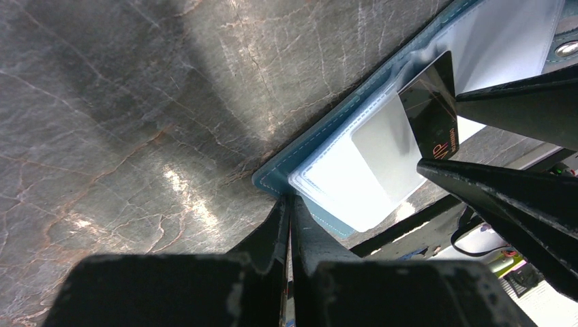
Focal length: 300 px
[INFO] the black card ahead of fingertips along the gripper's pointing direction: 29 millimetres.
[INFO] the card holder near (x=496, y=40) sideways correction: Right 95 millimetres.
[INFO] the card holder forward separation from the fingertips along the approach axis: 47 millimetres.
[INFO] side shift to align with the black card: Right 63 millimetres.
